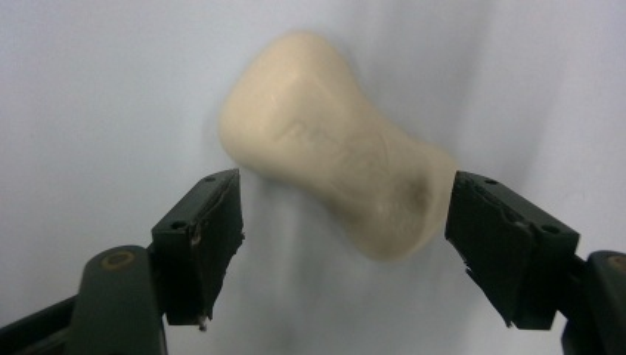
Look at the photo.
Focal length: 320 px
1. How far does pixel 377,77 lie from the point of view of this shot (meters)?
From where the picture was taken, pixel 377,77 is about 0.131m away.
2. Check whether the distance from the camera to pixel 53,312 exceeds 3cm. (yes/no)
Yes
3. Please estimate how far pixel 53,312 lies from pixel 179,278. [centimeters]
The Euclidean distance from pixel 53,312 to pixel 179,278 measures 2.2cm.
